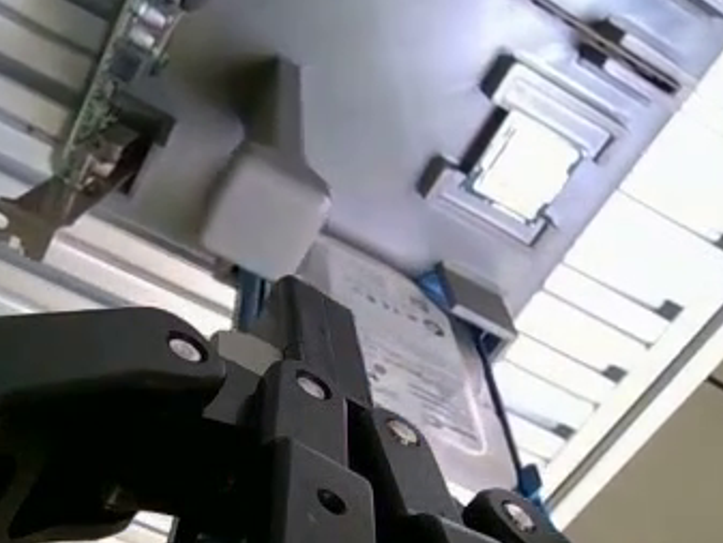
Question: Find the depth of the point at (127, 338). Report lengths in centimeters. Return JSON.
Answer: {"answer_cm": 10.4}

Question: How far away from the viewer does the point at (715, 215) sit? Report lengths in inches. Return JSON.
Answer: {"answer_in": 15.6}

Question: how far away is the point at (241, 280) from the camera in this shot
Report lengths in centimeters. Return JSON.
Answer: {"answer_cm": 31.2}

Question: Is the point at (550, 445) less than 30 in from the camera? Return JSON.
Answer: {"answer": true}

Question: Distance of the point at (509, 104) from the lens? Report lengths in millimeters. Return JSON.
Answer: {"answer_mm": 348}

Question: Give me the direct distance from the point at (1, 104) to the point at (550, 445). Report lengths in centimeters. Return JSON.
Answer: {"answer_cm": 31.0}

